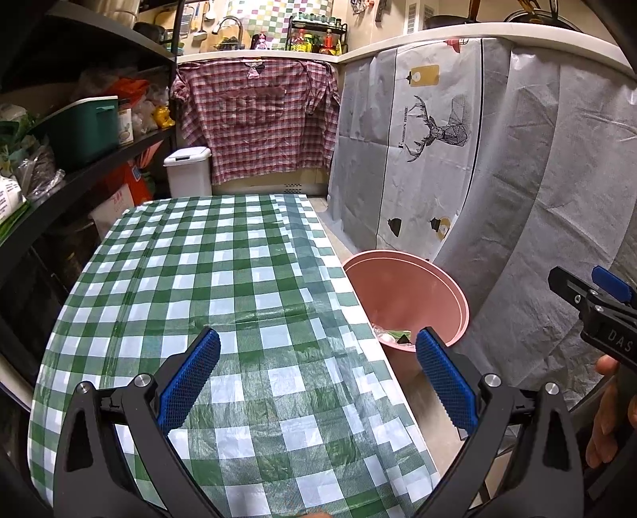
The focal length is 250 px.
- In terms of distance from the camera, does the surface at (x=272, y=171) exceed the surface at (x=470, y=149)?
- yes
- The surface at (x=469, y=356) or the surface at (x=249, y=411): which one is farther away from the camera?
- the surface at (x=469, y=356)
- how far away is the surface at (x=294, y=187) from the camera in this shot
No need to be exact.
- 137 cm
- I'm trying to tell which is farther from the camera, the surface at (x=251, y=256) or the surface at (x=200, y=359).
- the surface at (x=251, y=256)
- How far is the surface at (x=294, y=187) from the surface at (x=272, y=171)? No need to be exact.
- 21 cm
